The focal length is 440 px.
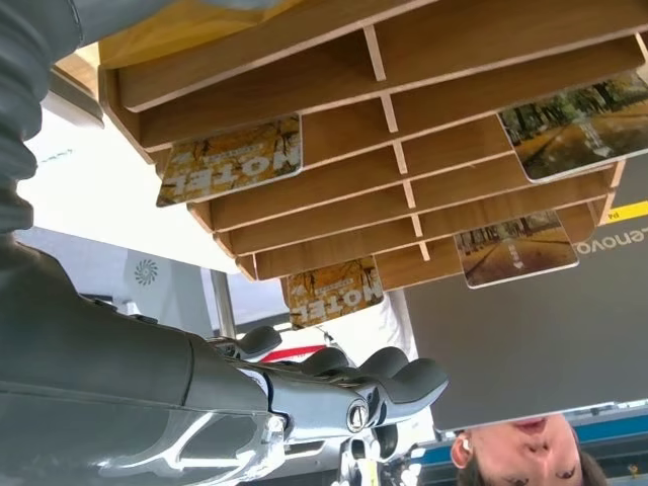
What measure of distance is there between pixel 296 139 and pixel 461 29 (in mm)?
75

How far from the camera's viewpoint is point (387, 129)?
0.187 metres

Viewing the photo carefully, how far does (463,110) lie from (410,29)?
0.126 ft

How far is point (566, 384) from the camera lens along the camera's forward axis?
1.050ft

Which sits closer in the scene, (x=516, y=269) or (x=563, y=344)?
(x=516, y=269)

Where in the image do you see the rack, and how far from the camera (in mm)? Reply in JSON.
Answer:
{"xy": [388, 132], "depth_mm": 186}

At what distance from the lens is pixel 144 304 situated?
4.991 feet

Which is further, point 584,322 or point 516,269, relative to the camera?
point 584,322

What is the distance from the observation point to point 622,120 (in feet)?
0.525

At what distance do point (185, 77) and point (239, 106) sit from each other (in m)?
0.023

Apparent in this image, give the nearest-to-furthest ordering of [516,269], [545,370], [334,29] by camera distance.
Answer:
[334,29]
[516,269]
[545,370]

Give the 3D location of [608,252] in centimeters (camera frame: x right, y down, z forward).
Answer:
(23.5, 0.8, 35.6)

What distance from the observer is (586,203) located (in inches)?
9.73

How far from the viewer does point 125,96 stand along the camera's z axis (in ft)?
0.556

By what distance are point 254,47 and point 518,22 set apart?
0.323 feet

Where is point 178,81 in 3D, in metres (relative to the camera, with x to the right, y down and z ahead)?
(-0.054, -0.060, 0.163)

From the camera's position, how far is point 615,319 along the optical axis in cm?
33.1

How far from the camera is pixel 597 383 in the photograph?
12.39 inches
